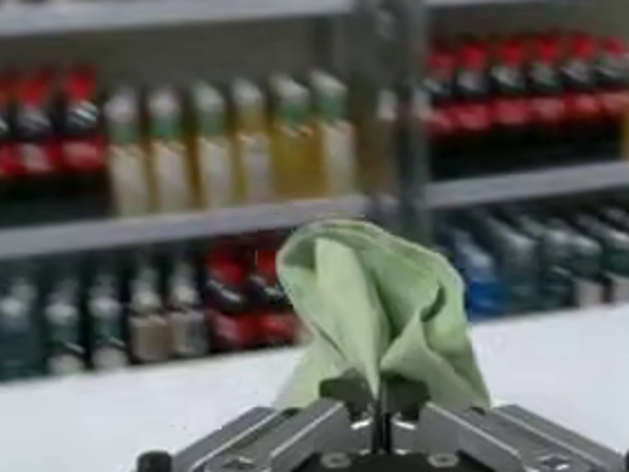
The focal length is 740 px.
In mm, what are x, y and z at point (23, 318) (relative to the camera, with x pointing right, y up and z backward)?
(-492, -139, -1261)

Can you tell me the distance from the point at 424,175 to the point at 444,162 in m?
0.130

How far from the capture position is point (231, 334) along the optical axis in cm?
132.6

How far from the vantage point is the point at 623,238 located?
143.2 cm

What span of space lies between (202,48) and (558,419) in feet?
3.836

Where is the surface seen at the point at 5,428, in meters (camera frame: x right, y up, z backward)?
(-0.215, -0.134, -0.522)

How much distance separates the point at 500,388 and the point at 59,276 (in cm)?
110.5

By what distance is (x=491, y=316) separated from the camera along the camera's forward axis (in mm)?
1414

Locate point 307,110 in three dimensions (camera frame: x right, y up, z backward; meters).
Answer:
(-0.011, 0.219, -1.285)

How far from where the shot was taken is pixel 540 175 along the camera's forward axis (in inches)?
53.00

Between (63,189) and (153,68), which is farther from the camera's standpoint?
(153,68)

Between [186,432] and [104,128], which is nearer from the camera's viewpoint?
[186,432]

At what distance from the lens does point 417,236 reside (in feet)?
4.096

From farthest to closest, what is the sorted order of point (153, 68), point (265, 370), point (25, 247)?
1. point (153, 68)
2. point (25, 247)
3. point (265, 370)

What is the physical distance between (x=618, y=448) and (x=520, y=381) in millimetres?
95

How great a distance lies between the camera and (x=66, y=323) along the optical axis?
50.16 inches

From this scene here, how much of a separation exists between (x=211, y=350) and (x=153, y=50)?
599 millimetres

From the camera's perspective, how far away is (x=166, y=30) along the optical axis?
1451mm

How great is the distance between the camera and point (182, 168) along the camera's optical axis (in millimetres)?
1252

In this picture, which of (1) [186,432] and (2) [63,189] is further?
(2) [63,189]

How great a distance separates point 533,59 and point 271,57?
1.703ft

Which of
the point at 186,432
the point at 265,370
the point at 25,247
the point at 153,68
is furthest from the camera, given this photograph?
the point at 153,68

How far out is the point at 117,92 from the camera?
1.337 meters
